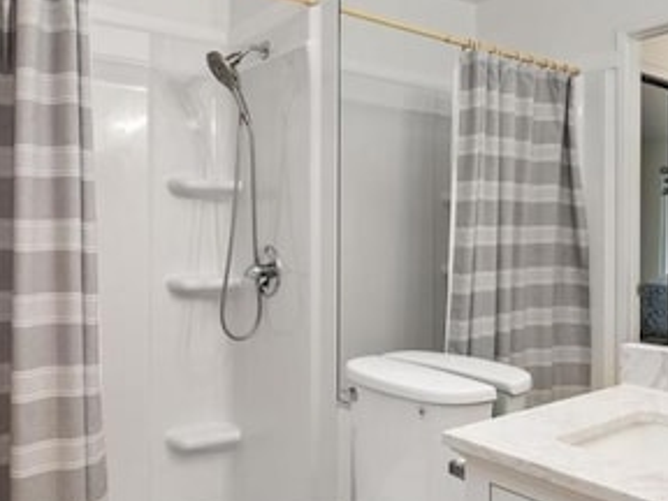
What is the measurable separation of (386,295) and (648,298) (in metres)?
0.71

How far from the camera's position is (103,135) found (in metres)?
2.25

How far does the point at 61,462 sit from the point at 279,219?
0.99 m

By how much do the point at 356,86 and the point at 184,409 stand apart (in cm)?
125

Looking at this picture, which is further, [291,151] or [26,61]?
[291,151]

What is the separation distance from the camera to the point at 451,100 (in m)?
1.73

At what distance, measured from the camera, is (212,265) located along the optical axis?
2.43m

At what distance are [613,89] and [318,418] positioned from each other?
46.6 inches

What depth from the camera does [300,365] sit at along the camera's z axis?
2047 millimetres

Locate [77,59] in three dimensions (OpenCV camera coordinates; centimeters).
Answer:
(-63, -46, 173)

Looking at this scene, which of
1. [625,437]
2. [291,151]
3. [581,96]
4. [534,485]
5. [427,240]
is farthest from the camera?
[291,151]

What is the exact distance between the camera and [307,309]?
204 cm

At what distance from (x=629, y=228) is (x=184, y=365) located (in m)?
1.57

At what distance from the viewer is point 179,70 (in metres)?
2.38

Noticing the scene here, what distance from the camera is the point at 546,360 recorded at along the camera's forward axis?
4.79ft

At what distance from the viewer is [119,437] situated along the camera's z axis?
86.7 inches

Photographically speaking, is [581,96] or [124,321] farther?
[124,321]

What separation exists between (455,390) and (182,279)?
1.23 metres

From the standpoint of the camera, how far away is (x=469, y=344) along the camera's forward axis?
1648 millimetres

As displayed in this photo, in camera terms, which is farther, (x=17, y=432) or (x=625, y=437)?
(x=17, y=432)

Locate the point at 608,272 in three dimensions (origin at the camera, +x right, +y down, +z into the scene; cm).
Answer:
(57, 5, 139)

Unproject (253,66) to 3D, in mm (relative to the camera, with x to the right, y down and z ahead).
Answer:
(-267, -604, 2338)

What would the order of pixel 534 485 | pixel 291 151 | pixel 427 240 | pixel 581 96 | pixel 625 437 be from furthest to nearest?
pixel 291 151 → pixel 427 240 → pixel 581 96 → pixel 625 437 → pixel 534 485
